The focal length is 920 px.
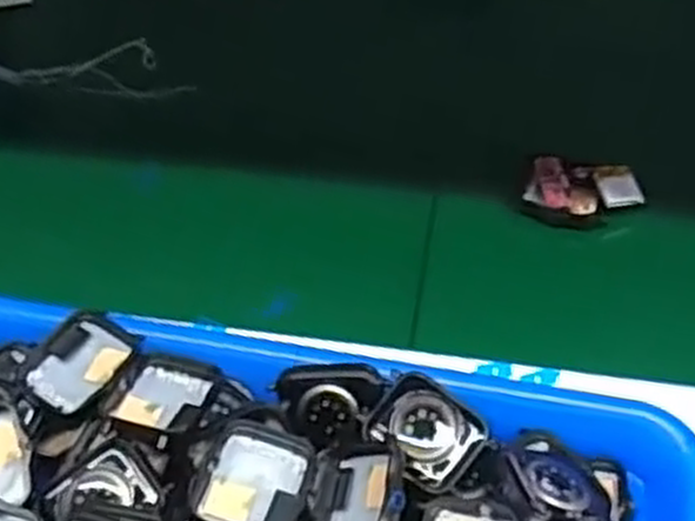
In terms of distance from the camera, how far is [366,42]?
2.456ft

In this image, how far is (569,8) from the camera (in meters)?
0.74

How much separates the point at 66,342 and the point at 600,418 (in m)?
0.22

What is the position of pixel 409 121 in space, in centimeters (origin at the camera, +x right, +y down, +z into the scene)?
(5.2, -11.5, 76.6)

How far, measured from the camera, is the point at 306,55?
742 millimetres

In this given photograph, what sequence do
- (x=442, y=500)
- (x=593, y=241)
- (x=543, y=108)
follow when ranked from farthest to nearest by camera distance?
1. (x=543, y=108)
2. (x=593, y=241)
3. (x=442, y=500)

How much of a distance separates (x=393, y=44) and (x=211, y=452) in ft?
1.61

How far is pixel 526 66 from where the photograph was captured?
0.75 m

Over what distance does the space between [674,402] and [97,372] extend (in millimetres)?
242

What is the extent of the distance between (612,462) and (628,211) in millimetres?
139

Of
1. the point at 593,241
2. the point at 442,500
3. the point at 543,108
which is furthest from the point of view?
the point at 543,108

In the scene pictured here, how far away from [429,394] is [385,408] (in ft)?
0.06

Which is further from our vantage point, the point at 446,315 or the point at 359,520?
the point at 446,315

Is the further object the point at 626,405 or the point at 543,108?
the point at 543,108

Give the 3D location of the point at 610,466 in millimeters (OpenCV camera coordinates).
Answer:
(102, 80, 356)

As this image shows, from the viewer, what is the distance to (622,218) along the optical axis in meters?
0.45

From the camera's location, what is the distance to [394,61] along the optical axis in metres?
0.76

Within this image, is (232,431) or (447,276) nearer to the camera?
(232,431)

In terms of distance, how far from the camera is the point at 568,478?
1.096 feet

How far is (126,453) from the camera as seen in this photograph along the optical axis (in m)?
0.34

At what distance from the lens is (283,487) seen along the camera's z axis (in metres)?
0.34

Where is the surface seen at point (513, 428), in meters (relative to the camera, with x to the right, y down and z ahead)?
(0.065, 0.066, 0.361)

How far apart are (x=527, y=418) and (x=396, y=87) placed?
44.8cm
